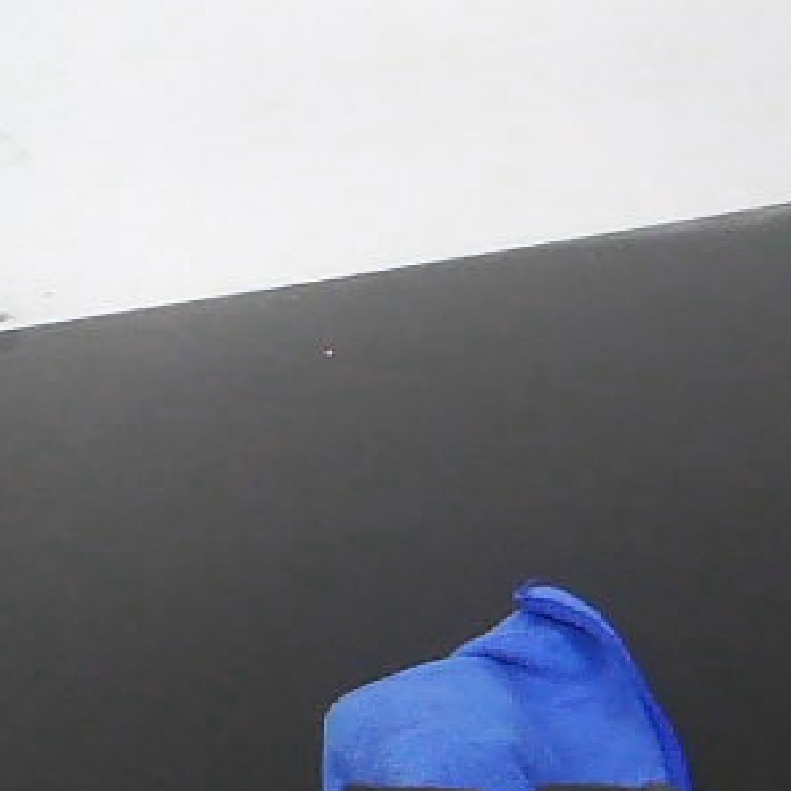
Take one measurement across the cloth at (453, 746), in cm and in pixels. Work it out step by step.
Actual size ≈ 9.5 cm
Opposite edges: (322, 790), (648, 683)
Size in pixels = sqrt((648 - 322)^2 + (790 - 683)^2) = 343 px
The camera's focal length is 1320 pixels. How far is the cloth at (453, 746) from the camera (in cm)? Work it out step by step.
Distance from the camera = focal length * actual size / size in pixels = 1320 * 9.5 / 343 = 36.6 cm
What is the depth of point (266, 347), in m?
0.718
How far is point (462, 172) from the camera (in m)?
0.785
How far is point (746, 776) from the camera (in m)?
0.361
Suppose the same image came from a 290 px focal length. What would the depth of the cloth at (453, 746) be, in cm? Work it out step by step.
Distance from the camera = focal length * actual size / size in pixels = 290 * 9.5 / 343 = 8.0 cm
